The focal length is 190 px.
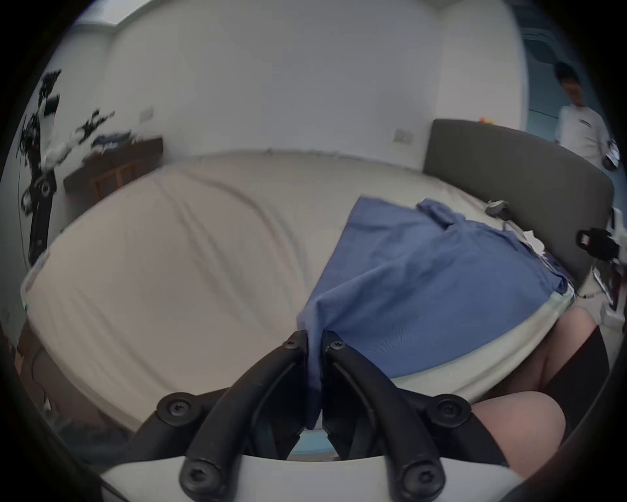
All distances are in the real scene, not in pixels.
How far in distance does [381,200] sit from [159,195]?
622 mm

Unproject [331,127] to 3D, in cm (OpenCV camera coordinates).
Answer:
(13.3, -91.3, 117.4)

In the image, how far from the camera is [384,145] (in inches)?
49.66

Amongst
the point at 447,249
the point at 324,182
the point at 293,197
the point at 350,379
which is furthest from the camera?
the point at 324,182

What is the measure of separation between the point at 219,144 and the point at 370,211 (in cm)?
136.3

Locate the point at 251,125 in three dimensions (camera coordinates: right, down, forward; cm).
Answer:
(-45.3, -91.9, 110.6)

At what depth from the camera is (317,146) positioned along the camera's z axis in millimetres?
1250

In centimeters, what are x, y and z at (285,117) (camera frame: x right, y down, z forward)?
(-20.1, -96.6, 110.1)

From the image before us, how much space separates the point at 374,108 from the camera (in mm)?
1091

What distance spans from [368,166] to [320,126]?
1.677ft

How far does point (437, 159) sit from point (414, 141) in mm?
242

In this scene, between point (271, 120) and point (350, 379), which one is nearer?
point (350, 379)

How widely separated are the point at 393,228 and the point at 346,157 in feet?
4.010

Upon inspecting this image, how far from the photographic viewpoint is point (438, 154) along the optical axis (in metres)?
1.130

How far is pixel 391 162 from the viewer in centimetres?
134.1

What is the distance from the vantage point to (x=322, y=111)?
109.7 centimetres

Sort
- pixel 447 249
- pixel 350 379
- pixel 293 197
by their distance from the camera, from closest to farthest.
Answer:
pixel 350 379, pixel 447 249, pixel 293 197

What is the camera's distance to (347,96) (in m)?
1.033

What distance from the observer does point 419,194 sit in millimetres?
590

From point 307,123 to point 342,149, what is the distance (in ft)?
1.096

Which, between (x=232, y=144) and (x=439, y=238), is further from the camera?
(x=232, y=144)

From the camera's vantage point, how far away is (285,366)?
0.070 metres

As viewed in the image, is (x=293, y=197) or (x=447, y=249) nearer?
(x=447, y=249)
